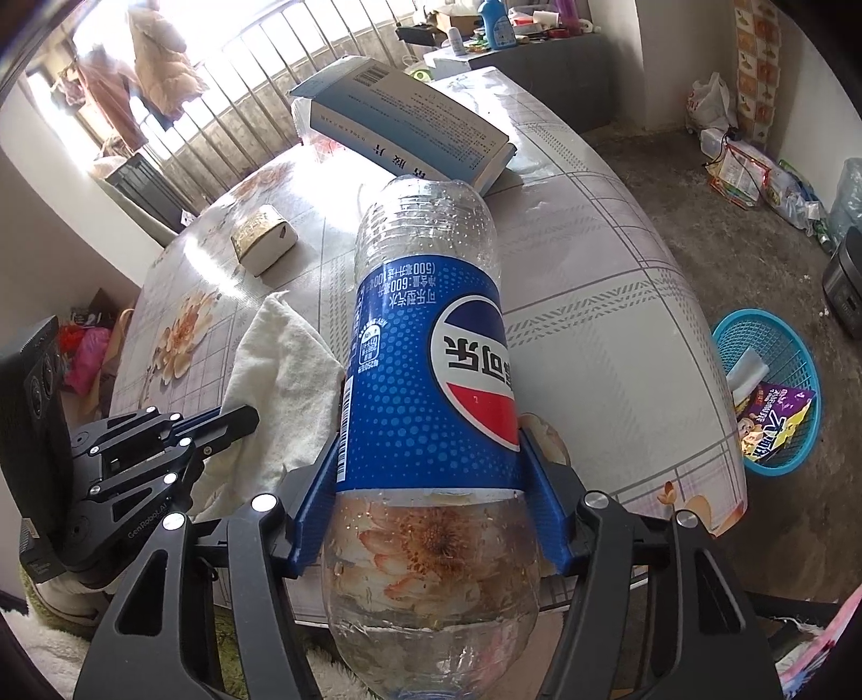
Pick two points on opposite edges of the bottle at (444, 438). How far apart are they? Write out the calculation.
True size ≈ 5.4 cm
Opposite edges: (338, 438), (519, 438)
Apparent size = 519 − 338 = 181 px
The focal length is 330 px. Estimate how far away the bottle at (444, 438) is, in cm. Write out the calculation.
Depth = focal length × true size / apparent size = 330 × 5.4 / 181 = 9.8 cm
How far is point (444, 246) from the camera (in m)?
0.12
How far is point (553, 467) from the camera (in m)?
0.09
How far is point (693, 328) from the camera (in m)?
0.13
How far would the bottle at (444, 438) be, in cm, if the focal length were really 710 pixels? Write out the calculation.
Depth = focal length × true size / apparent size = 710 × 5.4 / 181 = 21.2 cm
